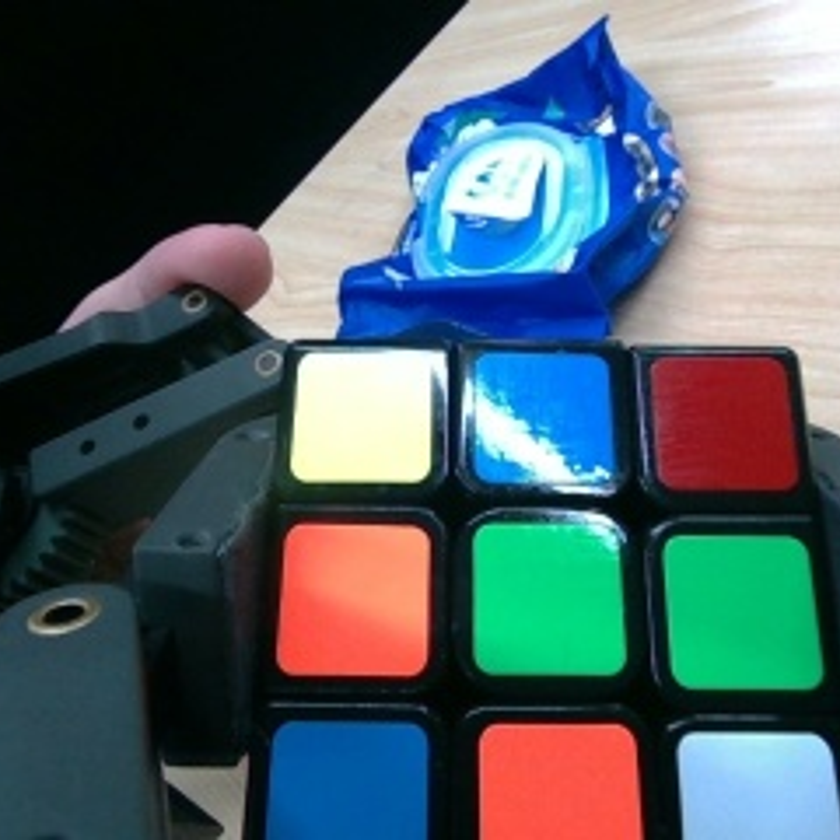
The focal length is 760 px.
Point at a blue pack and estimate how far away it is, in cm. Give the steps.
Location: (540, 162)
Edge pixels: (341, 322), (671, 139)
Size in the image = sqrt((671 - 341)^2 + (322 - 139)^2) = 377 px
Real size ≈ 15.7 cm
Depth = focal length * real size / size in the image = 760 * 15.7 / 377 = 31.6 cm
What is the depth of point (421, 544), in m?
0.08
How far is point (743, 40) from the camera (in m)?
0.37
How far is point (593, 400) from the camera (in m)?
0.09
